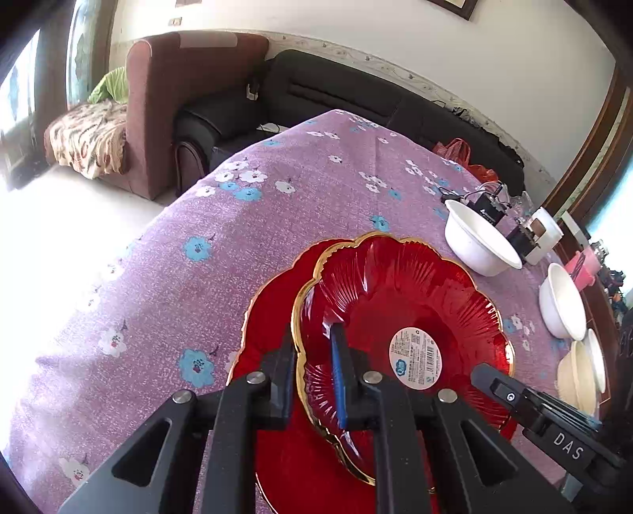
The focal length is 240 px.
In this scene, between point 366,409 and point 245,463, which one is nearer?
point 245,463

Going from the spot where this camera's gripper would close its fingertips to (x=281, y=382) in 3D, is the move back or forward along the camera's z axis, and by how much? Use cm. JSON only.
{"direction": "back", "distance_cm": 5.5}

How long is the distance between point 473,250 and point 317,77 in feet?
4.571

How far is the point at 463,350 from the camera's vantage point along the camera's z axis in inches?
5.92

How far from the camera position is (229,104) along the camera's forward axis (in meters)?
0.981

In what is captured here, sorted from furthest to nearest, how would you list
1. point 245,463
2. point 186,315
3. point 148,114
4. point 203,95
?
point 203,95
point 148,114
point 186,315
point 245,463

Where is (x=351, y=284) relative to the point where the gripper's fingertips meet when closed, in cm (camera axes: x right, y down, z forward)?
(2.2, -2.4, 1.5)

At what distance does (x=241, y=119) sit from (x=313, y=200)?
108.3cm

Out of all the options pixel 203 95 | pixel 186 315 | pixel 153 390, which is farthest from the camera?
pixel 203 95

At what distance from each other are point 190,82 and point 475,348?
4.431 ft

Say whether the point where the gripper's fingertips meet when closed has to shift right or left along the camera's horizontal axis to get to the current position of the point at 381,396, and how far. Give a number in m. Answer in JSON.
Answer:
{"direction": "right", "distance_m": 0.021}

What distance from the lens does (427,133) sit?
1.125 metres

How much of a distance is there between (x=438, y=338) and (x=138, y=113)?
4.144 ft

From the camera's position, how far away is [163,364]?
0.363ft

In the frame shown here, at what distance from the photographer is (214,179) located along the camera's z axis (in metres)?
0.220

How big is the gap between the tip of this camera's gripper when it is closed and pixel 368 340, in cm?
3.3

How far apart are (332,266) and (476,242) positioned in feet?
0.612

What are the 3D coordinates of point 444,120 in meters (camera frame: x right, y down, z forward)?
(0.742, -0.842, 1.082)

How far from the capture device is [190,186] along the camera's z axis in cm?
115.0

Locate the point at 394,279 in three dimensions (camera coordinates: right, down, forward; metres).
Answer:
(0.055, 0.010, 0.166)

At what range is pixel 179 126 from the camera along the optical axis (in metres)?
0.907

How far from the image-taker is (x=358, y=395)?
0.234 feet

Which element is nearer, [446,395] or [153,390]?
[446,395]

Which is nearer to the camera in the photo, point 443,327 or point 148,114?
point 443,327

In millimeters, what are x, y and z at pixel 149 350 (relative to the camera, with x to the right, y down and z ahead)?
(-97, 49, 111)

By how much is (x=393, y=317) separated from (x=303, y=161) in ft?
0.715

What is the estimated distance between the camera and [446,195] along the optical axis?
36.4 cm
